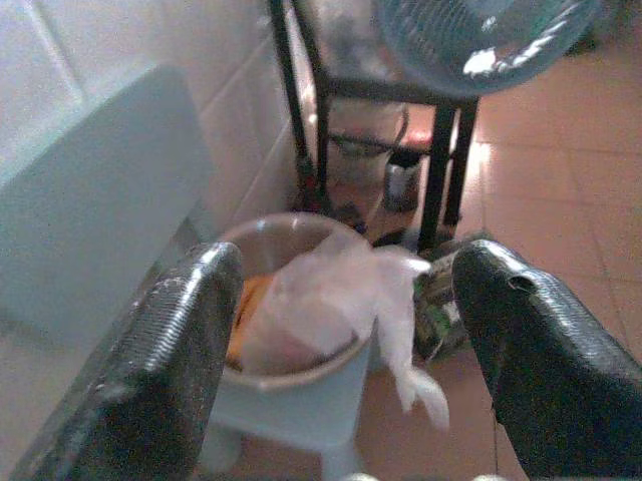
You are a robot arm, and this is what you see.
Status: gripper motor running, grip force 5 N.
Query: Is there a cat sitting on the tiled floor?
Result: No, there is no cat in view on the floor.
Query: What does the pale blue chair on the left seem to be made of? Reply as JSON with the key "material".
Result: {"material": "plastic"}
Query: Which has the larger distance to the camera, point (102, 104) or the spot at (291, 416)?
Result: The spot at (291, 416)
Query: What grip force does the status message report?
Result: The status message reports a grip force of 5 N.
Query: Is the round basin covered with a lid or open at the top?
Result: Open at the top
